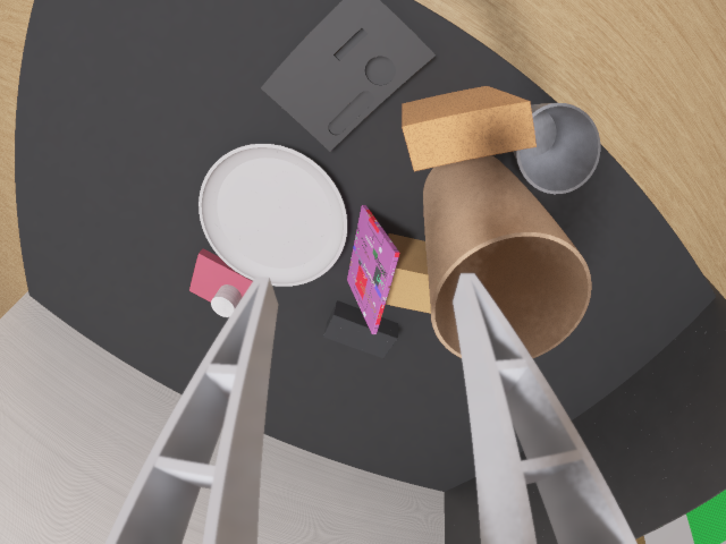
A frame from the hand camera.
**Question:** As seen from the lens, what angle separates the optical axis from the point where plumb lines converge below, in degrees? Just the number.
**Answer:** 34

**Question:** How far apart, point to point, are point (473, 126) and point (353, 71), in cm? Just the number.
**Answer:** 16.9

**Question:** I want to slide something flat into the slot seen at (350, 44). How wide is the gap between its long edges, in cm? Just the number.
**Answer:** 0.9

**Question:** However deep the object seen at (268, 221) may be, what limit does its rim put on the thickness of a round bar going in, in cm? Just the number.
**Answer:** 18.9

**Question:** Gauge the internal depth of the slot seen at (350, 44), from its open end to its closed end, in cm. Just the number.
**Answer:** 0.7

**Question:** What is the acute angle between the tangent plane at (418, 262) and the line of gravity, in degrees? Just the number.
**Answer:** 0

